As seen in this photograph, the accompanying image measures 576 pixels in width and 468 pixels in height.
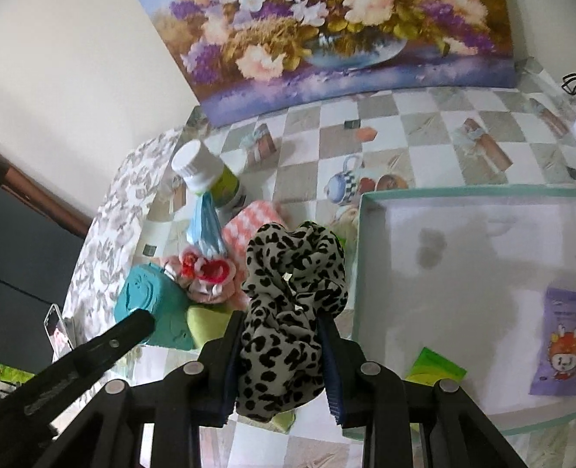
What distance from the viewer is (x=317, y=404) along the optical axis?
21.5cm

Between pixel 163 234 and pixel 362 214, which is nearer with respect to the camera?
pixel 362 214

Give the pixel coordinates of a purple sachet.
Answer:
(560, 346)

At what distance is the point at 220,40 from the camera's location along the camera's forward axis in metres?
0.362

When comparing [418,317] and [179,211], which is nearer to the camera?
[418,317]

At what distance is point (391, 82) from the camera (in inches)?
14.41

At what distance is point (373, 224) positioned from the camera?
0.917ft

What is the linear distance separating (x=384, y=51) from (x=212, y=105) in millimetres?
335

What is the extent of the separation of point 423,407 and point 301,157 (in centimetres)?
35.4

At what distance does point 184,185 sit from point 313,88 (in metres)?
0.290

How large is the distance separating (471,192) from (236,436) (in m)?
0.359

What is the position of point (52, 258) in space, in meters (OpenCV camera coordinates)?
(-1.295, 0.115, 1.034)

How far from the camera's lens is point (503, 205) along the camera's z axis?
223 millimetres

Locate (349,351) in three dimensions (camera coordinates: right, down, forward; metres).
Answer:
(0.022, 0.042, 0.087)

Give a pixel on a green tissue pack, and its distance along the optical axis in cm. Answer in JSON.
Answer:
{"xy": [435, 371], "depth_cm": 17.0}

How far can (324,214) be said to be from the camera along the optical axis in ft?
1.031

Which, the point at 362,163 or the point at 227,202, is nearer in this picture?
the point at 362,163

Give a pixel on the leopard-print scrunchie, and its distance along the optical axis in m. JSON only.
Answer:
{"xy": [294, 289], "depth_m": 0.121}

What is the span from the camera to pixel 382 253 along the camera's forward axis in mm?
261

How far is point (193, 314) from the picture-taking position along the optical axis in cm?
24.4
